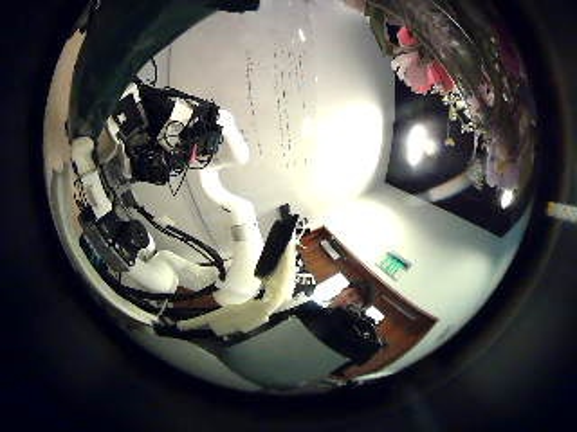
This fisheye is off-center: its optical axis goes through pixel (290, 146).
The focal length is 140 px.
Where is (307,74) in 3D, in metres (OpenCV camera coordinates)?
(0.148, -0.630, 1.112)

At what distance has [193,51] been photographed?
73.2 centimetres

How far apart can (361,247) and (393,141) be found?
1.719 meters

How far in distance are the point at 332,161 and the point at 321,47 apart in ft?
3.819

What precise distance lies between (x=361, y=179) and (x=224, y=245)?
1.915 meters

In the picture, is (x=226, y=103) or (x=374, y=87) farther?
(x=374, y=87)

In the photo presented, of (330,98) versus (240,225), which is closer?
(240,225)

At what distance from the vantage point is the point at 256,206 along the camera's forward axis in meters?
1.207

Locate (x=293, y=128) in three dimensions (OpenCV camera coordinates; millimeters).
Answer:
(20, -151, 1175)

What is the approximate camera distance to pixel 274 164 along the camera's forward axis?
1.182 m

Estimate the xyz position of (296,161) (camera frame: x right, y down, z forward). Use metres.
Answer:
(0.055, 0.139, 1.260)

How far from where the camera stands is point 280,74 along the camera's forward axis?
1.027m

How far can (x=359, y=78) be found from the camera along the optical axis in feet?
4.448

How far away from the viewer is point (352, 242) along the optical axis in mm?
1197

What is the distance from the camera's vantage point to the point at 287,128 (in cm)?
115.4

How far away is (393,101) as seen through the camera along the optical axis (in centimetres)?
175.1

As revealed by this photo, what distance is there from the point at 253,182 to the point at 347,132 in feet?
3.599

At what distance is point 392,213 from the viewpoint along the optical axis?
1.429 m

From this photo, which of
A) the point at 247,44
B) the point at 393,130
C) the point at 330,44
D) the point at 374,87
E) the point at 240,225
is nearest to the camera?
the point at 240,225

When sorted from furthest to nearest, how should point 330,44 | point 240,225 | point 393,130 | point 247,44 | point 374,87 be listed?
point 393,130 > point 374,87 > point 330,44 > point 247,44 > point 240,225

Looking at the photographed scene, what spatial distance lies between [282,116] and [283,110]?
1.87 inches

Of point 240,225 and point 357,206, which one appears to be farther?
point 357,206

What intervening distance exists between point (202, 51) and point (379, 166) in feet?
8.360
